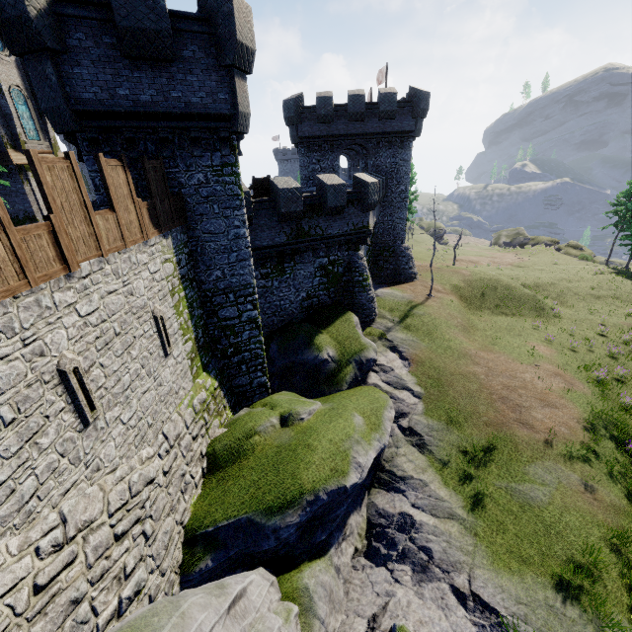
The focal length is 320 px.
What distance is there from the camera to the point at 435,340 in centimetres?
2130

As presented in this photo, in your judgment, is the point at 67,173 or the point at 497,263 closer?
the point at 67,173

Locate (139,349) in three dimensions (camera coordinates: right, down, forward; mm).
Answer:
(-4868, 914, 8727)

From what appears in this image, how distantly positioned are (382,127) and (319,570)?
2929cm

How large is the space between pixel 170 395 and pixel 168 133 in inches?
338

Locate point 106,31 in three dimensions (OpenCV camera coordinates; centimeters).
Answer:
(-583, -791, 877)

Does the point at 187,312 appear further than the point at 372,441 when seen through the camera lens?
No

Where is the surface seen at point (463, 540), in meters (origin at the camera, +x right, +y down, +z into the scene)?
(4.99, 7.59, 10.68)

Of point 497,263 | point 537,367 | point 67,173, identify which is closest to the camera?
point 67,173

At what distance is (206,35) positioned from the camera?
9.86 meters

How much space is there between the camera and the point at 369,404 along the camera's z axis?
50.8 ft

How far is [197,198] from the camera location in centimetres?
1177

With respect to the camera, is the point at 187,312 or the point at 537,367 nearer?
the point at 187,312

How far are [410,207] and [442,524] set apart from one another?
43.1 metres

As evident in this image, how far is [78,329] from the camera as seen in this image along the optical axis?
21.7ft

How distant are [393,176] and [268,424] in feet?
80.6

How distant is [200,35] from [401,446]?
1759 cm

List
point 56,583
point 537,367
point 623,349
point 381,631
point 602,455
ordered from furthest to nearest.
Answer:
point 623,349, point 537,367, point 602,455, point 381,631, point 56,583

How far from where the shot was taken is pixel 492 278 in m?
30.5

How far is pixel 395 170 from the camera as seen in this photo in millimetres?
28125

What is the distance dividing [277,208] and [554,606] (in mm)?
18828

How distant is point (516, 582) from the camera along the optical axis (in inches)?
362

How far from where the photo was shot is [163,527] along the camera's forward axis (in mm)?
8656
